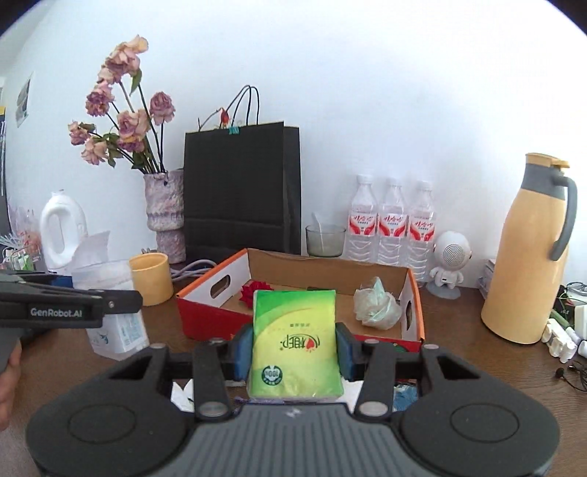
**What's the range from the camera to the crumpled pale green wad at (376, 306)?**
389 mm

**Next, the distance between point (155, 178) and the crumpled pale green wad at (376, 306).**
556 mm

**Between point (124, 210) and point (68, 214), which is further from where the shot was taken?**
point (124, 210)

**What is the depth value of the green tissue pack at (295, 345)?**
125 mm

